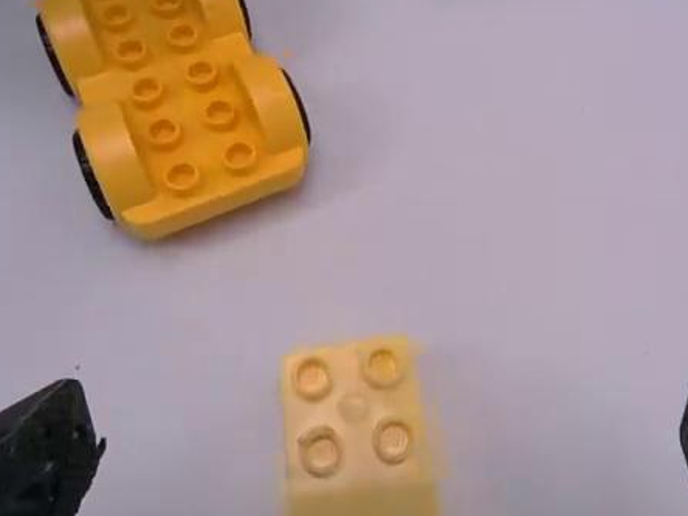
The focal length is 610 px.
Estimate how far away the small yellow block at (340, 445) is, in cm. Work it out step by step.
Actual size: about 3.0 cm
Endpoints: (285, 447), (428, 444)
Size in the image = sqrt((428 - 285)^2 + (447 - 444)^2) = 143 px
Depth = focal length * actual size / size in the image = 610 * 3.0 / 143 = 12.8 cm
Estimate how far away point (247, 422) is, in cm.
15.1
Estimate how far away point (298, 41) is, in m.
0.22
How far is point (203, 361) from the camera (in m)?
0.16
